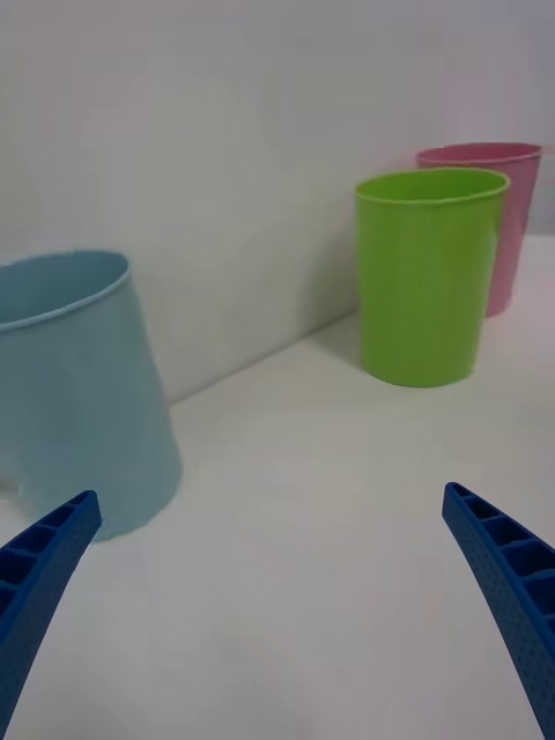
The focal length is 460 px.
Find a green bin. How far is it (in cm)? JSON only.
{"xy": [424, 275], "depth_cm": 48.1}
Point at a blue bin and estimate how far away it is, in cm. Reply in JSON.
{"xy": [75, 386], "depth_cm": 33.3}
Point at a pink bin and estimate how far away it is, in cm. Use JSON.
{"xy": [512, 231], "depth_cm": 61.9}
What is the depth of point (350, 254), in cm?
68.8
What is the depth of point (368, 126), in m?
0.616
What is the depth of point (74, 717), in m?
0.300
